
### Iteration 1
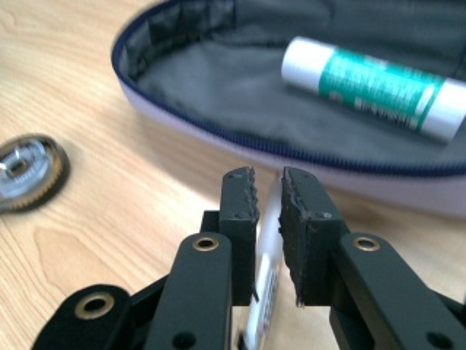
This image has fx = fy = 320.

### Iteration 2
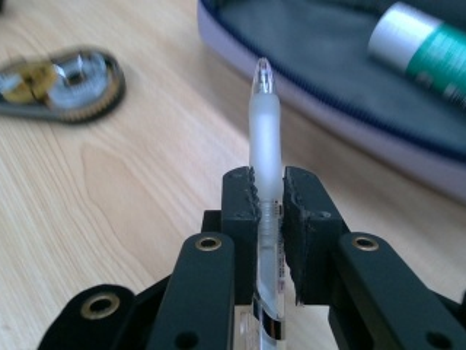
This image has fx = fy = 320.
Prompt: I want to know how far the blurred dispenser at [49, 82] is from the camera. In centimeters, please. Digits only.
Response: 17.3

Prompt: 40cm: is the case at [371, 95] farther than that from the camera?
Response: no

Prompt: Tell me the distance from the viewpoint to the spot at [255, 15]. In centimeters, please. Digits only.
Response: 19.1

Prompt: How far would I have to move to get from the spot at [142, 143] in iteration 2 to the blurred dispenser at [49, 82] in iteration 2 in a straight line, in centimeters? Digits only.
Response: 6.2

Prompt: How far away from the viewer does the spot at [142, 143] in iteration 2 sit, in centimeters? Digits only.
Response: 16.6

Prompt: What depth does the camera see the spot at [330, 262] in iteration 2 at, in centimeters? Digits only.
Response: 7.5

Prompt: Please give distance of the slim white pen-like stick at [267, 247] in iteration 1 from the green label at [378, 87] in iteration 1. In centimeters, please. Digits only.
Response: 9.5

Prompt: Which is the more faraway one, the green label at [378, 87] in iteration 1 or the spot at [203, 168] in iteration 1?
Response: spot at [203, 168] in iteration 1

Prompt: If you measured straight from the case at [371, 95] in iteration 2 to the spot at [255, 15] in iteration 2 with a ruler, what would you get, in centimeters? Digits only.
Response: 8.6

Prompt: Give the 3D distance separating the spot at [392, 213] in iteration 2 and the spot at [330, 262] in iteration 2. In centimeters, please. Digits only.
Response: 7.7

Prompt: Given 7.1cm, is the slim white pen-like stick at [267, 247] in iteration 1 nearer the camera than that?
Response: no

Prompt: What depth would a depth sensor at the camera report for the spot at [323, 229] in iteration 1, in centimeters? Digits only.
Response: 7.4

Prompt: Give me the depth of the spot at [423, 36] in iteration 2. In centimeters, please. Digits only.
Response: 15.1

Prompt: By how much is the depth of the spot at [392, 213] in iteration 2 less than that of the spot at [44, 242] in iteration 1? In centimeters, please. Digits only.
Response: 3.1

